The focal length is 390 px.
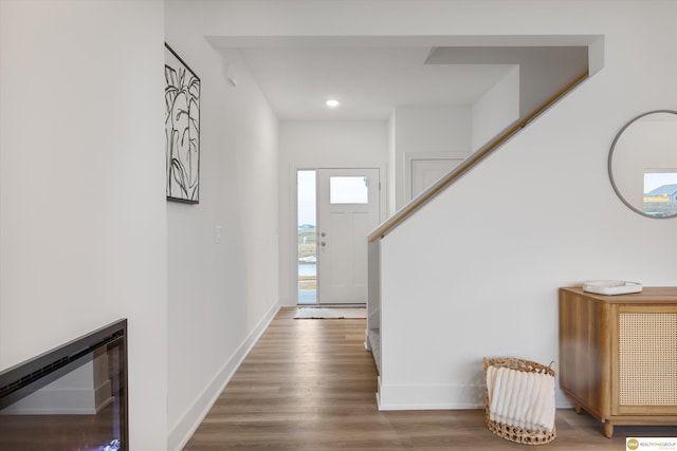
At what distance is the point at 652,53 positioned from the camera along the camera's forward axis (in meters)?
2.33

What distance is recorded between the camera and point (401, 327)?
2410mm

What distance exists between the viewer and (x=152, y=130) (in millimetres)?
1450

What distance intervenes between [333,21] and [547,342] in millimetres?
2303

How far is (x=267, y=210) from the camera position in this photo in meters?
4.52

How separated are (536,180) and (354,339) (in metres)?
2.22

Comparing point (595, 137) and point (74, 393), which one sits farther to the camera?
point (595, 137)

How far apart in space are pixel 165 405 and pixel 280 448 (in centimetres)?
72

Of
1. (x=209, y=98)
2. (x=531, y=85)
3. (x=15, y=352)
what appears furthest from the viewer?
(x=531, y=85)

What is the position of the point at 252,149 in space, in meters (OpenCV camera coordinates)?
(-0.80, -0.71, 3.66)

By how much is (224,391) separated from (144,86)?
2.03m

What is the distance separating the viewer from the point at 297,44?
7.92ft

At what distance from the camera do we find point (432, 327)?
2.40 meters

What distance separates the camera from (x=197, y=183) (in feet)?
7.21

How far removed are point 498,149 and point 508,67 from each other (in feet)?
4.97

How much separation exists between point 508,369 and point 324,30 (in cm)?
216

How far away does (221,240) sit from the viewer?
2.70 meters

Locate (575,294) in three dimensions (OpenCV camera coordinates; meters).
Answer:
(1.34, 0.39, 2.22)

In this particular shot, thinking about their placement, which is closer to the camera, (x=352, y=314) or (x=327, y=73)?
(x=327, y=73)

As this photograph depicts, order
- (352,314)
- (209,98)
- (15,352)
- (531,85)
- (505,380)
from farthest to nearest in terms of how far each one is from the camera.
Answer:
(352,314) → (531,85) → (209,98) → (505,380) → (15,352)

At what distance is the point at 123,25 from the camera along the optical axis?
1273 mm

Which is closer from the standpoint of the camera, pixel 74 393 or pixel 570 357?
pixel 74 393

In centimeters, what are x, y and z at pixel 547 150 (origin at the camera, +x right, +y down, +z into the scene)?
(127, -46, 240)
